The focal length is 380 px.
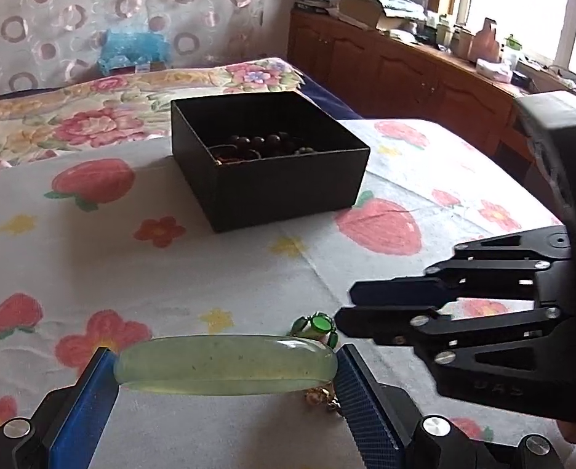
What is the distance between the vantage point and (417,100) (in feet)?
5.103

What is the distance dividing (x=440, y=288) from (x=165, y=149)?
11.29 inches

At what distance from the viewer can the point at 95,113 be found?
1.062m

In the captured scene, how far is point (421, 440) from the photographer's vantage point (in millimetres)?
68

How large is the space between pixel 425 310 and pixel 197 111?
262mm

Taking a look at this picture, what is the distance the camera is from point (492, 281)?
0.181 m

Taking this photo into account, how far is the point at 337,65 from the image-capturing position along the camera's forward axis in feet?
6.364

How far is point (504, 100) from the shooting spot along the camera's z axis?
1.187 meters

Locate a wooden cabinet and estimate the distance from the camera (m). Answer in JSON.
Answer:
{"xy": [412, 76], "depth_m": 1.537}

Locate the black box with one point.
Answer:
(270, 159)

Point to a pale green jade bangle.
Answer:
(224,374)

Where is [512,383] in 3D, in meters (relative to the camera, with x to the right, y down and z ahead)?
(0.083, 0.051, 0.112)

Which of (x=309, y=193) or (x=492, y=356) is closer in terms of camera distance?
(x=492, y=356)

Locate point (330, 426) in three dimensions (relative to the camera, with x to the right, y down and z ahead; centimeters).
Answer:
(2.5, 9.6, 17.5)

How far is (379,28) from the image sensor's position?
1629 millimetres

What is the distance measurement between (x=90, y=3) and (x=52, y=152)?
129.7cm

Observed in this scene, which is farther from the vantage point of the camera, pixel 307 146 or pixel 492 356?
pixel 307 146

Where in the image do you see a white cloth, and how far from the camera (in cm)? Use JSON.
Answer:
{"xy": [106, 278], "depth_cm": 22.2}

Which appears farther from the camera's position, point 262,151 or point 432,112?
point 432,112

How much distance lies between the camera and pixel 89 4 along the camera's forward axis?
1.513m

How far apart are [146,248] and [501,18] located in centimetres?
211.9
